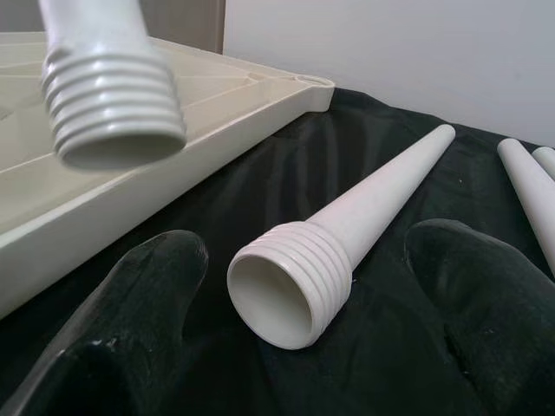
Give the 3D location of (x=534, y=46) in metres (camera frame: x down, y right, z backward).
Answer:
(-0.202, 0.330, -0.451)

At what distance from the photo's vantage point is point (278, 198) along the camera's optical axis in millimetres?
229

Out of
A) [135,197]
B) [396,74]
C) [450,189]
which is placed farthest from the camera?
[396,74]

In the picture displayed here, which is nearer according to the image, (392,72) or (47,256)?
(47,256)

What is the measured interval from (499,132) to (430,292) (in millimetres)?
513

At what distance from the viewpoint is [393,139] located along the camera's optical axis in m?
0.345

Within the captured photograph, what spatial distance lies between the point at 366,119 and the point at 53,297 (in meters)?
0.336

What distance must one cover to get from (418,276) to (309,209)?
0.425 feet

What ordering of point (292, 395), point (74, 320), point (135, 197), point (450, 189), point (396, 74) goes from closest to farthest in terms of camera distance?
point (74, 320), point (292, 395), point (135, 197), point (450, 189), point (396, 74)

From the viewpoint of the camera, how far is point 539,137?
0.485 metres

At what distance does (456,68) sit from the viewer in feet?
1.608

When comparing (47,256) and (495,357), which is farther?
(47,256)

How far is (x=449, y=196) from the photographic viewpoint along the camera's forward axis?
0.884 ft

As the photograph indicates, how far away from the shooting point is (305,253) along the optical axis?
129mm

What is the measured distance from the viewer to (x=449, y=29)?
476mm

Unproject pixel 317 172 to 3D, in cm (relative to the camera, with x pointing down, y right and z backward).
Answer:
(-2.4, 3.1, -26.8)

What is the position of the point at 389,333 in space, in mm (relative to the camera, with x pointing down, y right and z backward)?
(55, 47, -148)

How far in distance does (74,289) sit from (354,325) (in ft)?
0.390

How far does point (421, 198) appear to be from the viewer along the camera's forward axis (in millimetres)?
260

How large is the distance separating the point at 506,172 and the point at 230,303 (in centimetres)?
28.7

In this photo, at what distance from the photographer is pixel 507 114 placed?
0.489 m

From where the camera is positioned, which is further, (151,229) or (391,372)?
(151,229)

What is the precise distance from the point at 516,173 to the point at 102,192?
11.54 inches
